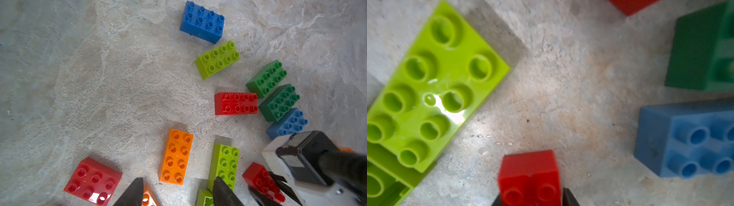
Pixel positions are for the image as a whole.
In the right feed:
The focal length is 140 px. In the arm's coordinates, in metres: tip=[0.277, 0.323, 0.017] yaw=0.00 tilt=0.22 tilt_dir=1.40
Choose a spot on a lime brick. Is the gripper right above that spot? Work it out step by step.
Lime brick: pixel (433, 86)
Spot straight below the gripper: (534, 194)
Error right in the picture ≈ -0.043 m
Error up in the picture ≈ 0.068 m
Picture right, in the arm's axes = (cos(yaw), sin(yaw)) = (cos(0.00), sin(0.00)) = (1.000, 0.000)
Picture up, in the arm's axes = (-sin(yaw), cos(yaw)) = (0.000, 1.000)
Move = error right × picture right + error up × picture up = -0.043 × (1.000, 0.000) + 0.068 × (0.000, 1.000) = (-0.043, 0.068) m
New position = tip + move = (0.277, 0.323) + (-0.043, 0.068) = (0.234, 0.391) m
Distance to move = √((-0.043)² + 0.068²) = 0.080 m
Lined up (within 0.02 m)? 0.080 ≥ 0.02, so no
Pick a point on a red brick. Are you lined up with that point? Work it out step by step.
Red brick: pixel (527, 173)
Spot straight below the gripper: (534, 194)
Error right in the picture ≈ -0.004 m
Error up in the picture ≈ 0.028 m
Picture right, in the arm's axes = (cos(yaw), sin(yaw)) = (cos(0.00), sin(0.00)) = (1.000, 0.000)
Picture up, in the arm's axes = (-sin(yaw), cos(yaw)) = (0.000, 1.000)
Move = error right × picture right + error up × picture up = -0.004 × (1.000, 0.000) + 0.028 × (0.000, 1.000) = (-0.004, 0.028) m
New position = tip + move = (0.277, 0.323) + (-0.004, 0.028) = (0.273, 0.351) m
Distance to move = √((-0.004)² + 0.028²) = 0.028 m
Lined up (within 0.02 m)? 0.028 ≥ 0.02, so no
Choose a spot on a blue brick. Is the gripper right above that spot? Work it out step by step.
Blue brick: pixel (691, 139)
Spot straight below the gripper: (534, 194)
Error right in the picture ≈ 0.075 m
Error up in the picture ≈ 0.045 m
Picture right, in the arm's axes = (cos(yaw), sin(yaw)) = (cos(0.00), sin(0.00)) = (1.000, 0.000)
Picture up, in the arm's axes = (-sin(yaw), cos(yaw)) = (0.000, 1.000)
Move = error right × picture right + error up × picture up = 0.075 × (1.000, 0.000) + 0.045 × (0.000, 1.000) = (0.075, 0.045) m
New position = tip + move = (0.277, 0.323) + (0.075, 0.045) = (0.352, 0.368) m
Distance to move = √(0.075² + 0.045²) = 0.087 m
Lined up (within 0.02 m)? 0.087 ≥ 0.02, so no
